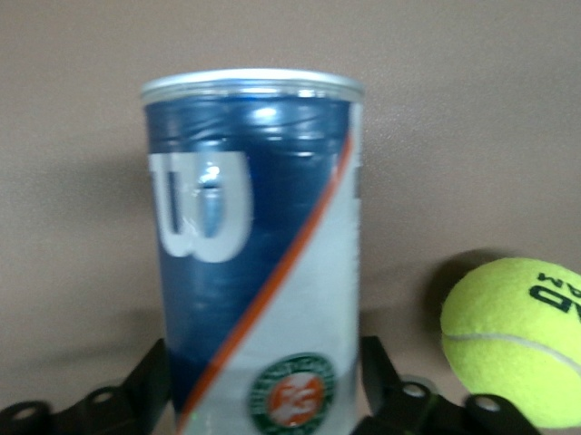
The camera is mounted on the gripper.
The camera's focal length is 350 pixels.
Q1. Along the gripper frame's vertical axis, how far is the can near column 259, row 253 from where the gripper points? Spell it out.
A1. Fifty-eight millimetres up.

